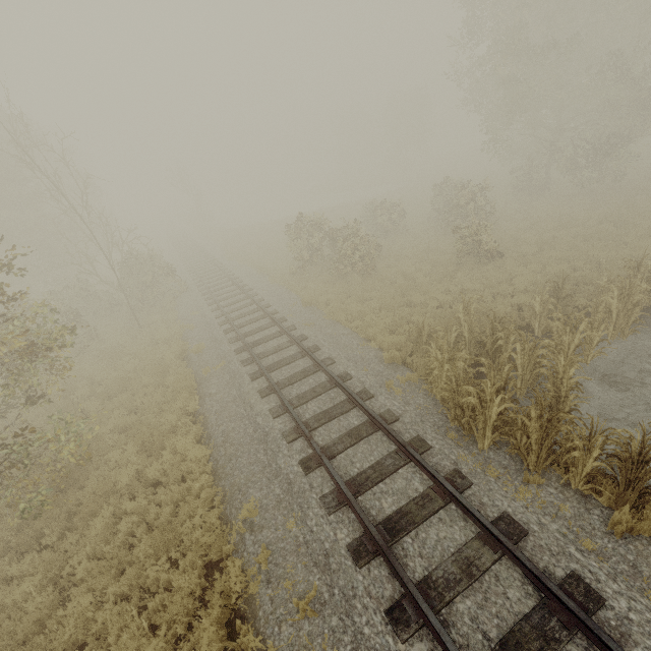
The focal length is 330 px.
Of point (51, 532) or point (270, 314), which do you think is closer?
point (51, 532)

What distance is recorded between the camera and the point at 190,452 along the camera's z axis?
838cm

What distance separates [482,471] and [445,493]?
0.96 metres

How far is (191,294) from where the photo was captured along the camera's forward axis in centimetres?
1983

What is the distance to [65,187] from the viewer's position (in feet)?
105

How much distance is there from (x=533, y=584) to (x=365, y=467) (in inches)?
121

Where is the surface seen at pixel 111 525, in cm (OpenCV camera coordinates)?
(-474, 442, 720)

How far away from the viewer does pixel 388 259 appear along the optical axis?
17953mm

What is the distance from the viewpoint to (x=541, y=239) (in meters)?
15.6

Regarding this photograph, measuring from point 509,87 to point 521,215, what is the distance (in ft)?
25.1

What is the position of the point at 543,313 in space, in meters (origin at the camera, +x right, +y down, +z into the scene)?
(6.69, -0.36, 9.98)

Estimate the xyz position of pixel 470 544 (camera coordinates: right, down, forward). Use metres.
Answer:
(2.26, 3.41, 5.07)

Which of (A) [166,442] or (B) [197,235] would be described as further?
(B) [197,235]

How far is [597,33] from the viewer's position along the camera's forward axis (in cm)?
2119

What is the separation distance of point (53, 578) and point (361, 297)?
12478mm

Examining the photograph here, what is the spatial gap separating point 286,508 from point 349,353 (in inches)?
210

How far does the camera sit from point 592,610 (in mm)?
4145

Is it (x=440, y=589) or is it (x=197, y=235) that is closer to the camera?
(x=440, y=589)

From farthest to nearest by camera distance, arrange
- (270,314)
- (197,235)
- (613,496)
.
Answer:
(197,235) → (270,314) → (613,496)

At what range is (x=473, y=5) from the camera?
21.3m

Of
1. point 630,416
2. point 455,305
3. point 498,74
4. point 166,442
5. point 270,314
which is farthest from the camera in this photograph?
point 498,74

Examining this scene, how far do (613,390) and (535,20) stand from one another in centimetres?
2485

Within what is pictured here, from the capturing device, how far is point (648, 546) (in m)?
4.77
